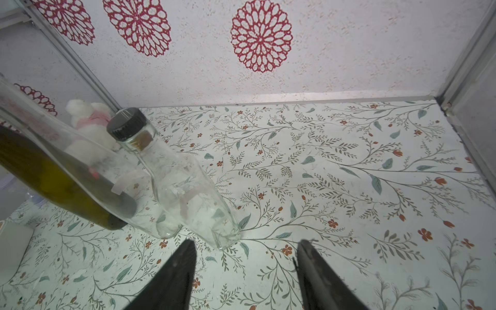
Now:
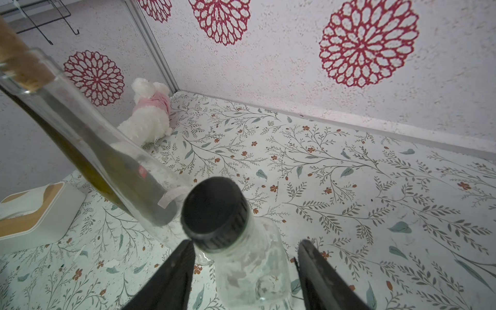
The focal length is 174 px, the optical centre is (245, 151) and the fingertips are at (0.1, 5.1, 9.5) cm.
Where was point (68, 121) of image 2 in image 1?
[6, 107]
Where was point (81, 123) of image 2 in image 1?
[21, 109]
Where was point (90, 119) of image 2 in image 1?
[30, 108]
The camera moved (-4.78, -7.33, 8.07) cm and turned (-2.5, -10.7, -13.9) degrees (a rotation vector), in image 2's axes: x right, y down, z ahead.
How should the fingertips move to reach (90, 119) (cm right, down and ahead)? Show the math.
In image 1: (30, 108)
Lens distortion: small
Without the rotation = (30, 108) rotated by (2.5, 10.7, 13.9) degrees = (108, 69)
Shift in y = 69 - 119 = -50 px
Pixels from centre = 69 - 151 = -82 px
Depth = (focal length * move down - pixels from centre * move ahead) / shift = (174 * (-7.33) - (-82) * 8.07) / (-50) = (-1275.42 - (-661.74)) / (-50) = -613.68 / (-50) = 12.3 cm
Right of the camera ~ -11.0 cm
Down from the camera ~ -2.1 cm
Offset = (right, down, depth) - fingertips = (-11.0, -2.1, 12.3) - (0.1, 5.1, 9.5) = (-11.1, -7.2, 2.8) cm
Would closing now pinch that exact spot? no
